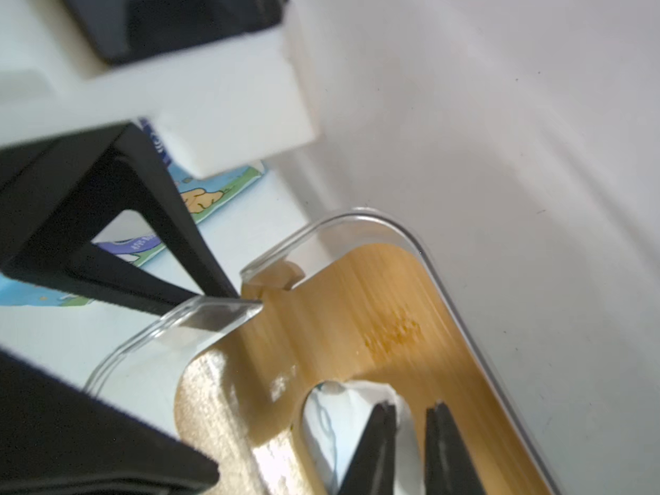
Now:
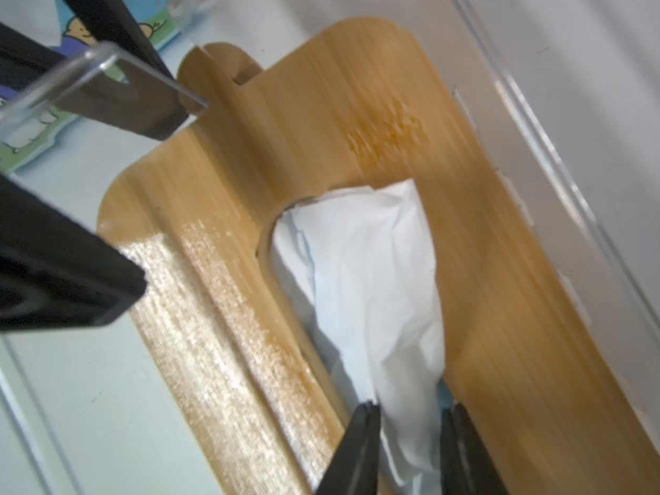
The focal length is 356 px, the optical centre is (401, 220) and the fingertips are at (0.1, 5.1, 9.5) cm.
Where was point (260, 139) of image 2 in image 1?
[303, 331]
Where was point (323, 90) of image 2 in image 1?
[346, 298]
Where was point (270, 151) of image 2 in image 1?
[305, 342]
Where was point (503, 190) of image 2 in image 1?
[482, 379]
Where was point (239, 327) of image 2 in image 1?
[278, 492]
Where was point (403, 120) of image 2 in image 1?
[406, 324]
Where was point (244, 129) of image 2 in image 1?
[287, 324]
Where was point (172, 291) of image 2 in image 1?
[230, 460]
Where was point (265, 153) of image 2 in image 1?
[301, 344]
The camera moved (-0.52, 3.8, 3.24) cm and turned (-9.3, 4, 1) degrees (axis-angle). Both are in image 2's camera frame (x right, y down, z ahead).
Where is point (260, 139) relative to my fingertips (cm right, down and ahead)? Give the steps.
Match in image 1: (303, 331)
Lens distortion: small, but non-square pixels can throw off triangulation
Estimated depth: about 10.4 cm
Right of the camera: about -4.1 cm
Down from the camera: about -2.2 cm
Offset = (right, down, depth) - fingertips = (-4.1, -2.2, 10.4) - (0.1, 5.1, 9.5) = (-4.2, -7.3, 0.9) cm
Between the fingers? no
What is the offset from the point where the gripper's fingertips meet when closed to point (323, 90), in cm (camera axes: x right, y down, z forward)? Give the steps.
Match in image 1: (346, 298)
Lens distortion: small, but non-square pixels can throw off triangulation
Estimated depth: about 10.5 cm
Right of the camera: about -2.3 cm
Down from the camera: about -3.6 cm
Offset = (right, down, depth) - fingertips = (-2.3, -3.6, 10.5) - (0.1, 5.1, 9.5) = (-2.4, -8.7, 1.0) cm
Between the fingers? no
